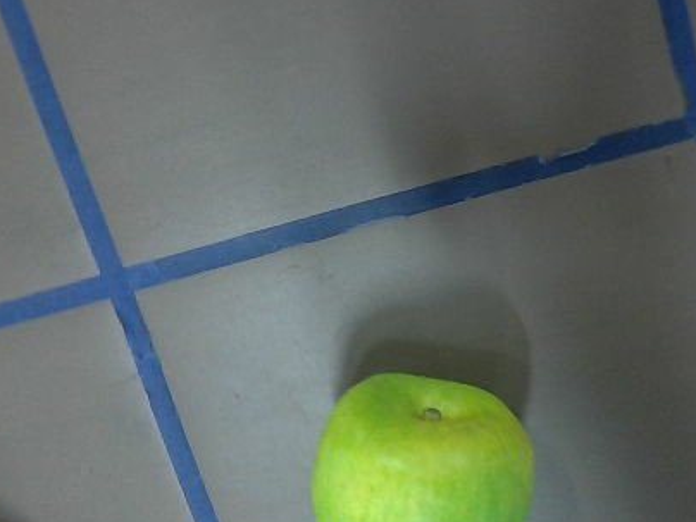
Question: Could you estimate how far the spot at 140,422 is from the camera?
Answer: That's 34.4 cm.

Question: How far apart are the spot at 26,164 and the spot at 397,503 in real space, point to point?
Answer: Just about 19.4 cm.

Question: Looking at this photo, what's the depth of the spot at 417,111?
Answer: It's roughly 30.1 cm from the lens.

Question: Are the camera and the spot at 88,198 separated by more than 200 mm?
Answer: yes

